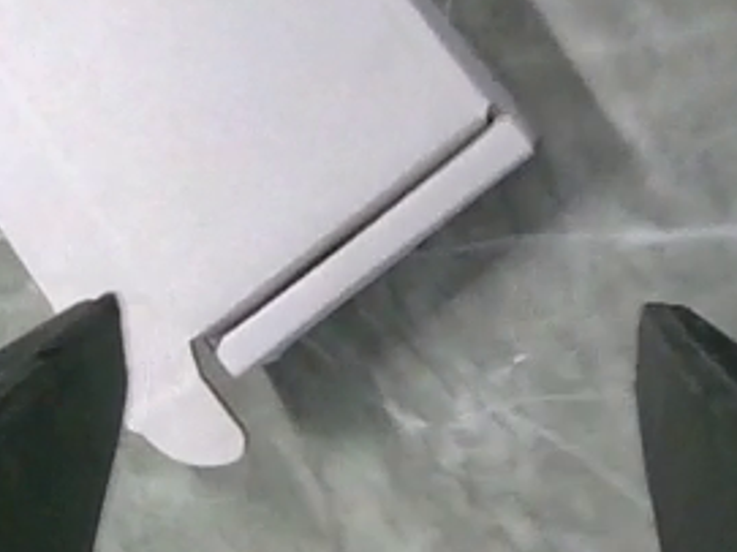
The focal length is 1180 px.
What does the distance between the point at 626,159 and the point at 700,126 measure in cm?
1.7

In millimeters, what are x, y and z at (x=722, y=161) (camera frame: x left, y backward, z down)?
(-72, -237, -23)

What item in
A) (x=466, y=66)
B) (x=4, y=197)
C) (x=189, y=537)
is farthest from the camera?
(x=189, y=537)

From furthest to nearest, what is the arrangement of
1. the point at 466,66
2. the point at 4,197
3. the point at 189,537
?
the point at 189,537, the point at 4,197, the point at 466,66

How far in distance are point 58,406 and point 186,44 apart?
13.1cm

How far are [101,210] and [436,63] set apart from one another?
8.0 cm

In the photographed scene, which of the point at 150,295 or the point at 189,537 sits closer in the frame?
the point at 150,295

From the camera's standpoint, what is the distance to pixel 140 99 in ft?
0.823

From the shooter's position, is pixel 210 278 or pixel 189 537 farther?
pixel 189 537

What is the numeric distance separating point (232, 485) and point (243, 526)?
1.0 cm

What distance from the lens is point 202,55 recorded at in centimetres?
24.6

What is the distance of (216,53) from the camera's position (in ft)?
0.803

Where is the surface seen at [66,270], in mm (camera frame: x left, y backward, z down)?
(66, -262, -2)

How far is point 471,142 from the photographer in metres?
0.235

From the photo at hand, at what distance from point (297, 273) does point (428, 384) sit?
0.146 ft

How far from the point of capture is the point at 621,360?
0.249 meters

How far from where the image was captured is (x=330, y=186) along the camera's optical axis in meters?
0.239

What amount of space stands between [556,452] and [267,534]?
0.077 metres

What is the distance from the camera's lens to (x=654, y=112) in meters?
0.243

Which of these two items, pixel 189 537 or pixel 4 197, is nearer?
pixel 4 197

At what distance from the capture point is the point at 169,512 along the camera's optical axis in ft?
0.998

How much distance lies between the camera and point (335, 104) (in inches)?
9.37

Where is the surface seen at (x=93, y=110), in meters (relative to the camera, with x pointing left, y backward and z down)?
(0.059, -0.254, -0.036)
